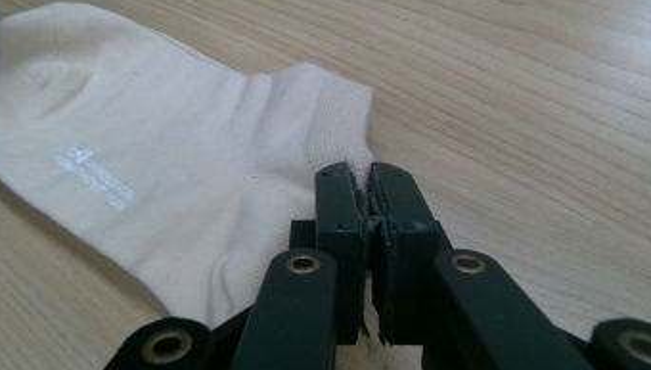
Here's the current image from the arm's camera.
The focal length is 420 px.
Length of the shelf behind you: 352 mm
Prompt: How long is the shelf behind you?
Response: 352 mm

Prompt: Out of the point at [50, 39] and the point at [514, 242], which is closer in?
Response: The point at [514, 242].

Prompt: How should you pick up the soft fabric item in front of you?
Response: Pinch a fold of the fabric near the cuff between your jaws and lift it gently so it doesn't stretch or snag.

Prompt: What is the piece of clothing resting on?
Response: The sock is lying on a surface with a light wood grain.

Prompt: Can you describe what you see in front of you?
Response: A pale cream ankle sock with faint white printing lies on a light wood-grain surface. Your black gripper jaws are in the foreground, close together near the ribbed cuff of the sock. Nothing else is on the visible part of the surface.

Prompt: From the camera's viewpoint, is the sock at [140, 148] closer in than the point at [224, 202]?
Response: Nope.

